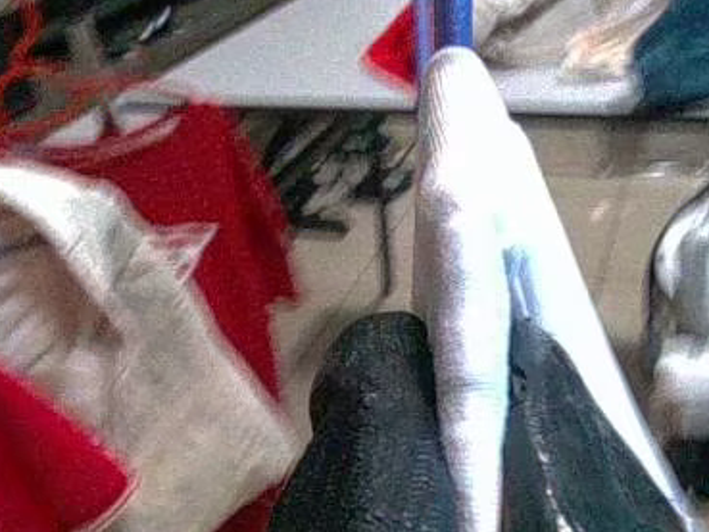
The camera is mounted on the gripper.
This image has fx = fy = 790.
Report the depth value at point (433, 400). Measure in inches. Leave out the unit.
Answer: 2.9
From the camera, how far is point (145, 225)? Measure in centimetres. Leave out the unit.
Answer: 77.6
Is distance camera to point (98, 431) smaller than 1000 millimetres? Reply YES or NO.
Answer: YES
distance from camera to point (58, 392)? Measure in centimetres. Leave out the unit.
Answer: 64.4
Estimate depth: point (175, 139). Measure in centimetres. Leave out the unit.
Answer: 76.4
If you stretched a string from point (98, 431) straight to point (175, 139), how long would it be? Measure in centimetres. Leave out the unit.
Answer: 28.8
